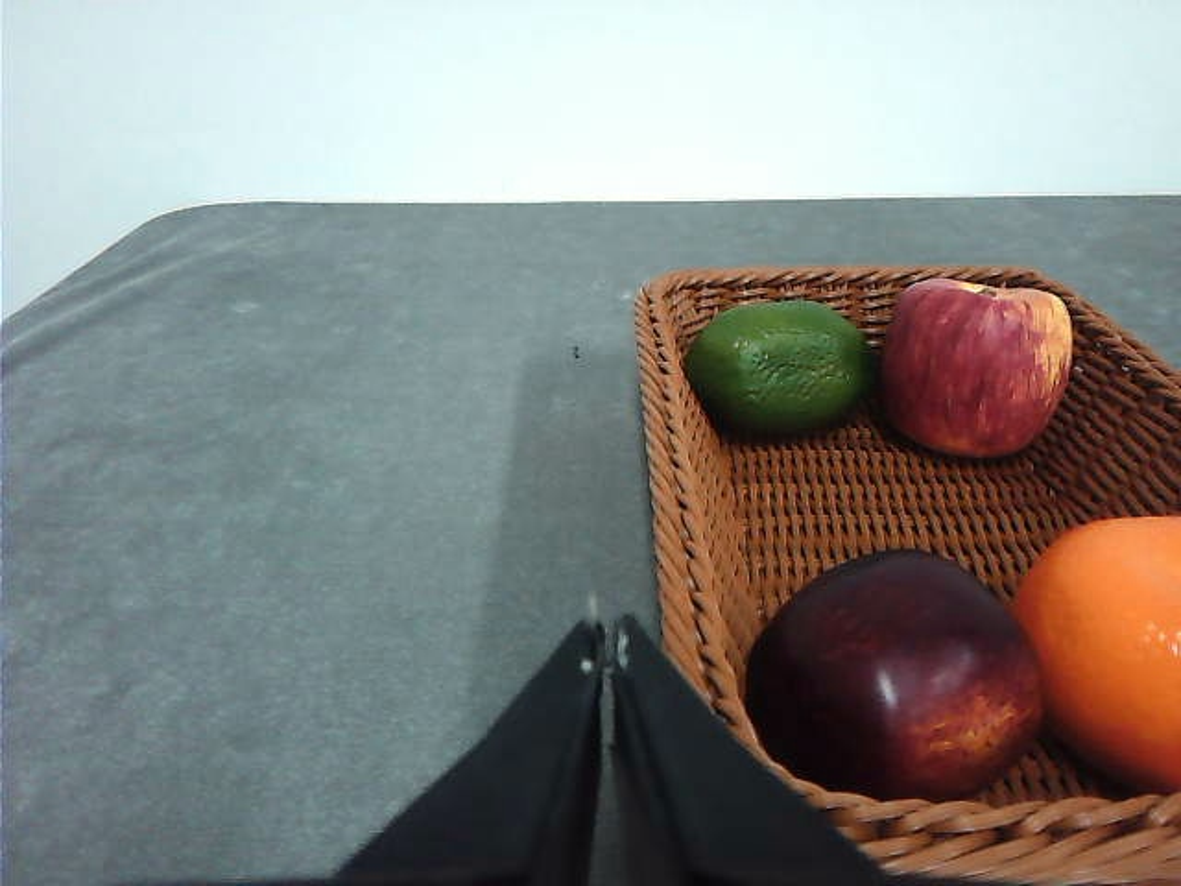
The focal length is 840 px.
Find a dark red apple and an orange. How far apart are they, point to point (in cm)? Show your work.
Dark red apple: pixel (895, 676), depth ≈ 18.8 cm
Orange: pixel (1108, 645), depth ≈ 20.3 cm
Offset in the image plane ≈ 5.6 cm
Depth offset = 20.3 - 18.8 = 1.5 cm
Distance = √(offset in the image plane² + depth offset²) = √(5.6² + 1.5²) = 5.8 cm
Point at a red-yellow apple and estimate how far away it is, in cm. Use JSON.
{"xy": [973, 366], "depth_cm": 32.0}
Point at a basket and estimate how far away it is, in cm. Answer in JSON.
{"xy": [698, 538], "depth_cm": 22.8}
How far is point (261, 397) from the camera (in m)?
0.433
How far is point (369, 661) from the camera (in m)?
0.280
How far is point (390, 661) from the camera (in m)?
0.280
